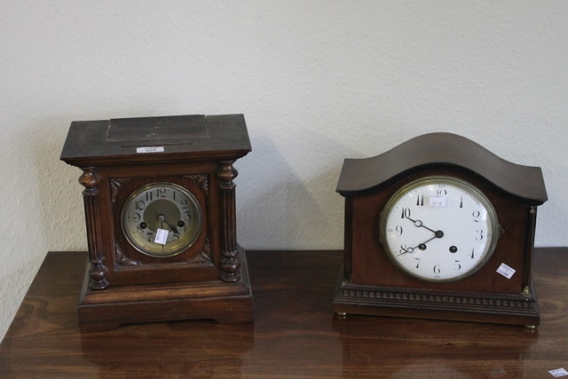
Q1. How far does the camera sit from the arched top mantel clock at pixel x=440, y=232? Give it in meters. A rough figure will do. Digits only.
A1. 1.8

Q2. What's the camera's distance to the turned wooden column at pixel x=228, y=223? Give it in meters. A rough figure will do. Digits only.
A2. 1.8

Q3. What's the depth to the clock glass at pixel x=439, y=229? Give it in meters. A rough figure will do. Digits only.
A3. 1.8

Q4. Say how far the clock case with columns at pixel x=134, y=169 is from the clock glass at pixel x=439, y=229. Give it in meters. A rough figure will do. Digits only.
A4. 0.5

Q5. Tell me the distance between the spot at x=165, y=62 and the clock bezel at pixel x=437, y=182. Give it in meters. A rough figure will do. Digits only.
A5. 0.5

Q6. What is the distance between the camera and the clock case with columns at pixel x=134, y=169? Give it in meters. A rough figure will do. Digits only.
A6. 1.7

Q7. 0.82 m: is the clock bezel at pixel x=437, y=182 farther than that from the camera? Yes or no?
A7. Yes

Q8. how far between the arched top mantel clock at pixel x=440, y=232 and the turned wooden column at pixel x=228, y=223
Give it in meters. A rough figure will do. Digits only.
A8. 0.3

